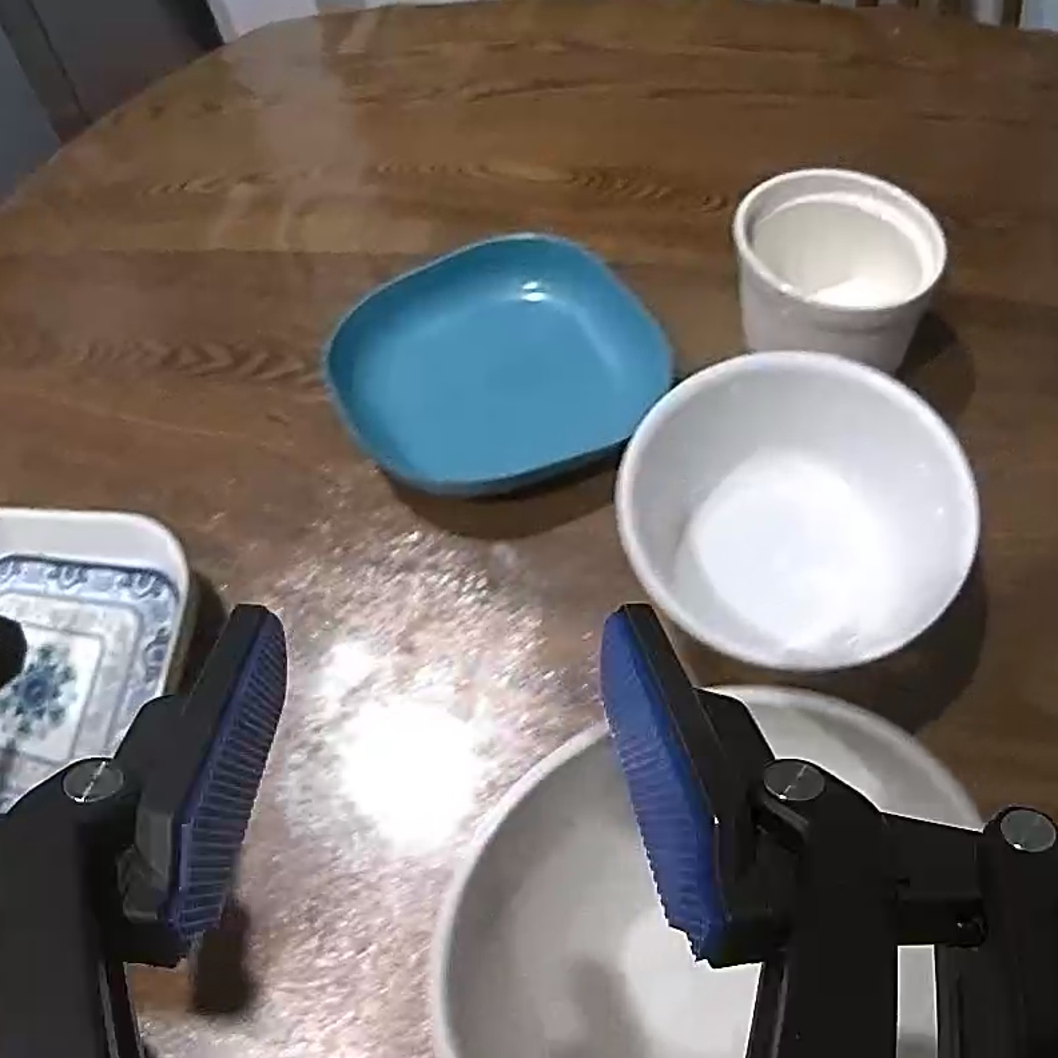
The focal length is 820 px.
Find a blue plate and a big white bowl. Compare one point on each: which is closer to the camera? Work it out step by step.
Blue plate: pixel (501, 361), depth: about 35.5 cm
Big white bowl: pixel (589, 966), depth: about 18.8 cm
Comparison: 18.8 < 35.5
Answer: big white bowl
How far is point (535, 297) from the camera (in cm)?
36.8
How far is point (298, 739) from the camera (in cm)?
26.7
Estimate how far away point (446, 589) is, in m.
0.30
